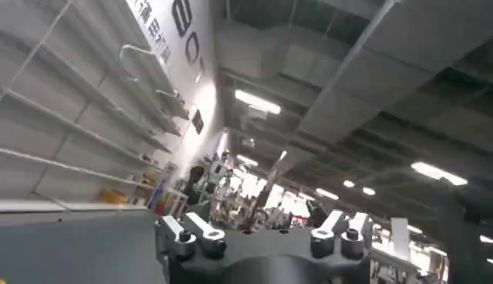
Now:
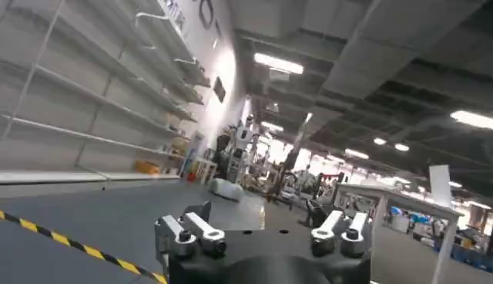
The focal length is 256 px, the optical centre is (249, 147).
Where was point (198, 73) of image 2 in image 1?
[178, 106]
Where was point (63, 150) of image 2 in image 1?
[21, 176]
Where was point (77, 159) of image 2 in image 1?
[35, 186]
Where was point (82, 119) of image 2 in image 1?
[48, 144]
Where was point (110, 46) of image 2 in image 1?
[91, 74]
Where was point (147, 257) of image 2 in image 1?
out of view
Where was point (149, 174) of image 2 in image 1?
[115, 203]
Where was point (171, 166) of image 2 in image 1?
[139, 196]
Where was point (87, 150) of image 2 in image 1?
[48, 176]
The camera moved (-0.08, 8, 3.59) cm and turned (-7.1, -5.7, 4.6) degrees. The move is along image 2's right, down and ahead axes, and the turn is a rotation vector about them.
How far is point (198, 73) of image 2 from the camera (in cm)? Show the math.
In image 1: (178, 106)
Lens distortion: small
Without the rotation = (178, 106) rotated by (7.1, 5.7, -4.6) degrees = (199, 79)
Disparity in y = 79 - 73 = 6 px, too small to triangulate
Estimated depth ≈ 392.0 cm
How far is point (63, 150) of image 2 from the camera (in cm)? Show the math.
In image 1: (21, 176)
Lens distortion: small
Without the rotation = (21, 176) rotated by (7.1, 5.7, -4.6) degrees = (66, 159)
Disparity in y = 159 - 150 = 9 px, too small to triangulate
Estimated depth ≈ 212.8 cm
